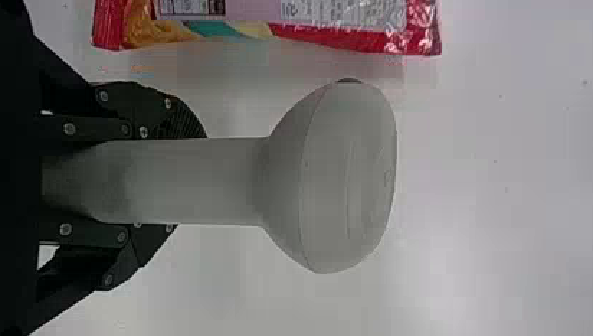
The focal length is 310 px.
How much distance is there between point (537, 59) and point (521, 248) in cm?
18.7

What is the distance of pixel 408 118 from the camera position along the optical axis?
0.884ft

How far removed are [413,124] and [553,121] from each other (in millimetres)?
158

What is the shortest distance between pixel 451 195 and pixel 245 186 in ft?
0.753

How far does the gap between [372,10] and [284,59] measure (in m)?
0.073

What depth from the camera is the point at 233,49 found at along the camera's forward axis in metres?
0.239

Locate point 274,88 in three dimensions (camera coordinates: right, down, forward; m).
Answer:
(-0.017, -0.062, 0.245)

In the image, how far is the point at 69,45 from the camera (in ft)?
0.740

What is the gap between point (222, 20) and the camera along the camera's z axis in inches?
7.76

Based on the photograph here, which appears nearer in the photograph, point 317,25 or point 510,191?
point 317,25

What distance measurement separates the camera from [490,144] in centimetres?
28.6

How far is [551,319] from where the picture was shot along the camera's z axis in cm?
29.4

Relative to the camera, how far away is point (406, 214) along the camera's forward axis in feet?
0.869

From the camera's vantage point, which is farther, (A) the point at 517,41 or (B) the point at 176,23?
(A) the point at 517,41

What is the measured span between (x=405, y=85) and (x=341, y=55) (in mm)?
63

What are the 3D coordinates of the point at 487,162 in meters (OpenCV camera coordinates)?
(0.177, -0.005, 0.284)

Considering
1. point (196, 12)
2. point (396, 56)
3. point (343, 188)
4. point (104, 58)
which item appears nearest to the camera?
point (343, 188)

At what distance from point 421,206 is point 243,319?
17.3 centimetres

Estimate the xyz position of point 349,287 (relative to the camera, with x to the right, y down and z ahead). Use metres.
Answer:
(0.043, 0.098, 0.254)

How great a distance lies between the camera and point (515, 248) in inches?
11.33

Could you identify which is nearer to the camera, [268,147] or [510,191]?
[268,147]

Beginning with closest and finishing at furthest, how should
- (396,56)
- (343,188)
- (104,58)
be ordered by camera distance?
1. (343,188)
2. (104,58)
3. (396,56)

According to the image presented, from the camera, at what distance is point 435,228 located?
0.886ft
